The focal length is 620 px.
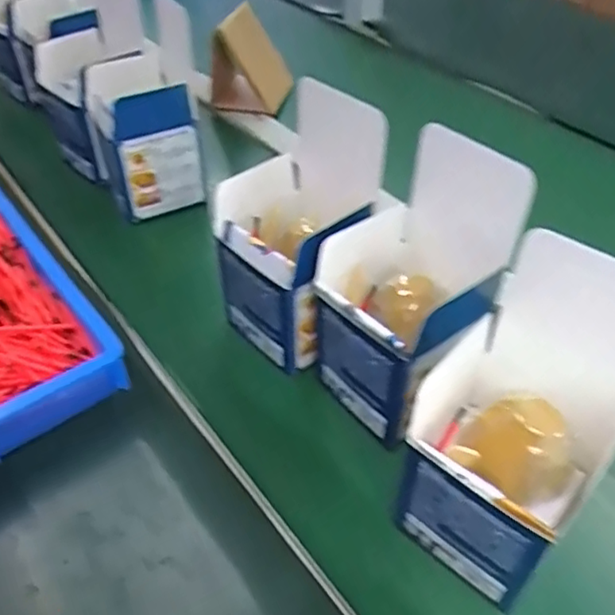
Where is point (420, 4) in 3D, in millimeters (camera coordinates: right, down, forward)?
(162, -434, 881)

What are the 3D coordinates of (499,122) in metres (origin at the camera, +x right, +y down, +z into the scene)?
(0.245, -0.235, 0.784)

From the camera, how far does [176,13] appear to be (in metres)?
0.590

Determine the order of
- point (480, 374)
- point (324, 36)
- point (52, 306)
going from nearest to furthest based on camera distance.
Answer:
point (480, 374), point (52, 306), point (324, 36)

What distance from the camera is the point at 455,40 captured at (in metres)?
0.829

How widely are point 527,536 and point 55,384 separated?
29.1cm

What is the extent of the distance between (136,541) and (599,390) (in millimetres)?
279

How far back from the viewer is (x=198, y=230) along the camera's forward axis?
0.666 metres

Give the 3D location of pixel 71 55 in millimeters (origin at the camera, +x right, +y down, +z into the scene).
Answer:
(-273, -291, 710)

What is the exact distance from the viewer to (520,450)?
32.6 centimetres

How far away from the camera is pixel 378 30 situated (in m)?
0.937

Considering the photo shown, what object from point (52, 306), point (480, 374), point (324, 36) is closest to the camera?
point (480, 374)

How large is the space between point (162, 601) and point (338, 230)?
0.821 feet

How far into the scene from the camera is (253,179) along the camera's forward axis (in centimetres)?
44.7

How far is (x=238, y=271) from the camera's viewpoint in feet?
1.473

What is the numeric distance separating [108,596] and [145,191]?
1.220 feet

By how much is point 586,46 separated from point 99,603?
2.774ft

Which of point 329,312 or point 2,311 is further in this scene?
point 2,311

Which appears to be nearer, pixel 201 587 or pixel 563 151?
pixel 201 587

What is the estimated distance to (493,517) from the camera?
0.989ft

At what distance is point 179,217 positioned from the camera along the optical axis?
2.130 feet

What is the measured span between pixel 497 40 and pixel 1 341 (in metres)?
0.707

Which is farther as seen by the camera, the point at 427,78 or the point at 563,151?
the point at 427,78
